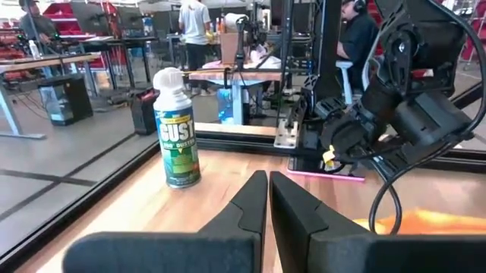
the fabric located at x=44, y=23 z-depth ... 10.5 feet.
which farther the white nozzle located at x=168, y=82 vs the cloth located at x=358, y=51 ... The cloth.
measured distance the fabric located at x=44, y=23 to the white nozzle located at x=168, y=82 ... 13.2 feet.
